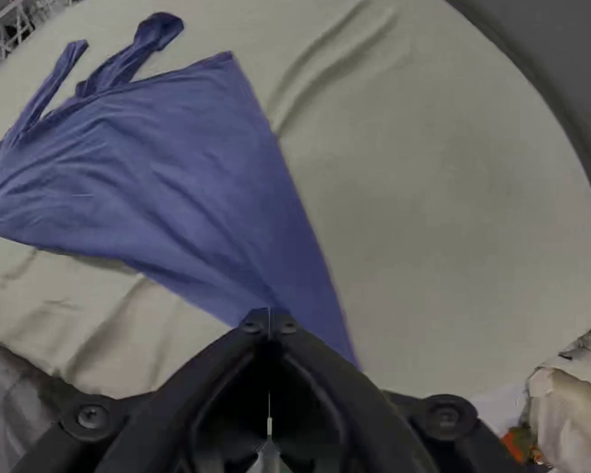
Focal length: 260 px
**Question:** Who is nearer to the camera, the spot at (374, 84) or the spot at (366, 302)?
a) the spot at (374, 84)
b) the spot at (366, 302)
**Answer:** b) the spot at (366, 302)

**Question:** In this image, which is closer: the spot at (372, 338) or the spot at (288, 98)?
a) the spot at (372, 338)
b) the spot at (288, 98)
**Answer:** a) the spot at (372, 338)

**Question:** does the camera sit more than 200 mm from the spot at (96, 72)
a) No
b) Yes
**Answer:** b) Yes

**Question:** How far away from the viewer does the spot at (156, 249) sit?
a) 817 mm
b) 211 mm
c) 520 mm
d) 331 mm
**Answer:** b) 211 mm

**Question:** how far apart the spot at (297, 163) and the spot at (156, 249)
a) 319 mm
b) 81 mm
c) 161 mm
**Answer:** c) 161 mm

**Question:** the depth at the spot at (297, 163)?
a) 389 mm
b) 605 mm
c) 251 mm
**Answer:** c) 251 mm

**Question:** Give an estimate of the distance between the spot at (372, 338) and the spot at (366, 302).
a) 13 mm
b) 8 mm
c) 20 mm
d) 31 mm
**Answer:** d) 31 mm

